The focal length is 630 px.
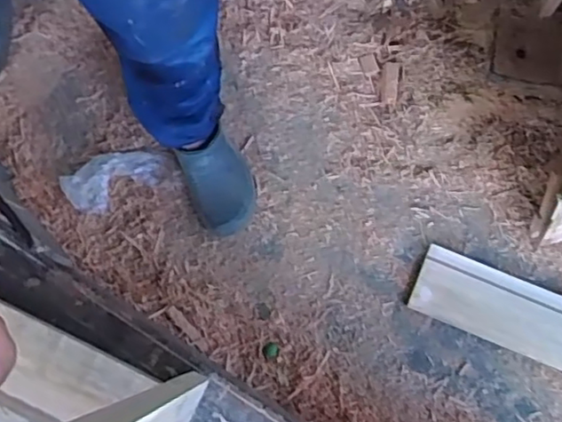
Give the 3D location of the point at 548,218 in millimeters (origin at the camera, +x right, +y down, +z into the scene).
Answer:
(432, 11, 987)

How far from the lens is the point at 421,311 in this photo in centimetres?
108.0

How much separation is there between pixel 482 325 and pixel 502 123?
36.0 cm

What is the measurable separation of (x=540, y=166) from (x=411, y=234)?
0.257 m

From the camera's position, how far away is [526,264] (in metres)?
1.079

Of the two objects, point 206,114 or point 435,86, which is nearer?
point 206,114

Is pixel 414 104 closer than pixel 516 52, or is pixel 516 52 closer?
pixel 516 52

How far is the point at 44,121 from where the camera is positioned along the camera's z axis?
1168mm

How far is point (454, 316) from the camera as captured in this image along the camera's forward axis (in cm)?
107.1

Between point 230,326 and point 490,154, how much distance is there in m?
0.548

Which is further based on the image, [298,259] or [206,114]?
[298,259]

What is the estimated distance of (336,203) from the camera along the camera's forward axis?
112.3 cm

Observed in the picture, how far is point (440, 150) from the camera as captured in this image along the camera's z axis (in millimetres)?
1127

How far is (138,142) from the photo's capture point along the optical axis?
3.762 feet

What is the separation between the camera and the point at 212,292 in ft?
3.602

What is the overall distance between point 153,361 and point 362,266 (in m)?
0.561

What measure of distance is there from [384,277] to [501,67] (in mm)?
410

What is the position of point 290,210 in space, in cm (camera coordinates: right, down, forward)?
(1.8, -0.2, 112.3)

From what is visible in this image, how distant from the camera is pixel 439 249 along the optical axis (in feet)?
3.567

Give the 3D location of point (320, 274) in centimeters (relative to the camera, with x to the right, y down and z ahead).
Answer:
(7.0, 11.2, 110.5)

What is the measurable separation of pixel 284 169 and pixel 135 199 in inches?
10.53
